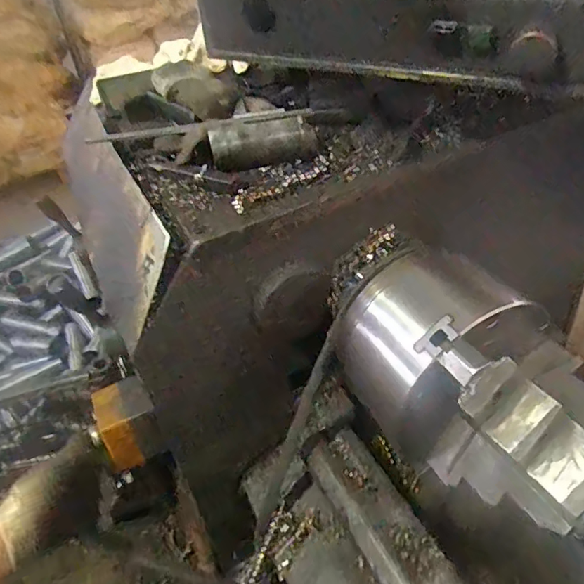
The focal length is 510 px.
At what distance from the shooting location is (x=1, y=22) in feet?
6.95

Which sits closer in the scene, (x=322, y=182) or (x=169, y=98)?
(x=322, y=182)

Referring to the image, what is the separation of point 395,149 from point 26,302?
1160 millimetres

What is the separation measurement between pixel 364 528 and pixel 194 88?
1.798ft

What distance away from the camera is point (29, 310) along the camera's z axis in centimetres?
139.8

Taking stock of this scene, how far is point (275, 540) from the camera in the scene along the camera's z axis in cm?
66.3

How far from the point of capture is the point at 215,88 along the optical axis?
606 millimetres

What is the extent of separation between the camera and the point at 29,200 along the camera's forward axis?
96.13 inches

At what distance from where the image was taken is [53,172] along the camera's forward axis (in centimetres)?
246.8

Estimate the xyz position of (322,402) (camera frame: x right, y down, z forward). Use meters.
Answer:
(0.044, 0.151, 0.708)

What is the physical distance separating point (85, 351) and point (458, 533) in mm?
913

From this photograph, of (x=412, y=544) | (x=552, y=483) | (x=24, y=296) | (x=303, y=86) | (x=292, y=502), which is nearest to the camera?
(x=552, y=483)

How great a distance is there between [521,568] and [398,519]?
0.18 meters

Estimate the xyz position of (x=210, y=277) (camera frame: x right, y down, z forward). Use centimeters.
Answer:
(-8.1, -1.5, 51.0)

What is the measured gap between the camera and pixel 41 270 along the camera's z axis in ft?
4.49

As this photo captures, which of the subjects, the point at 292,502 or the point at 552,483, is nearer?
the point at 552,483

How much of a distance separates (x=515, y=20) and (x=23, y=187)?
98.99 inches

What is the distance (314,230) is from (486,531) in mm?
444

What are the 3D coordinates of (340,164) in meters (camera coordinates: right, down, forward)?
(0.055, -0.144, 0.560)

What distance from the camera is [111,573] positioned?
54.34 inches

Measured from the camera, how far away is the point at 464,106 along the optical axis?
0.62 meters

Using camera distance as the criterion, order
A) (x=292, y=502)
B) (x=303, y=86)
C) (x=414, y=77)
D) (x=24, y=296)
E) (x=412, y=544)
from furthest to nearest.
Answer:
1. (x=24, y=296)
2. (x=303, y=86)
3. (x=292, y=502)
4. (x=412, y=544)
5. (x=414, y=77)

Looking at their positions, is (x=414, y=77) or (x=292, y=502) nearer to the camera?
(x=414, y=77)
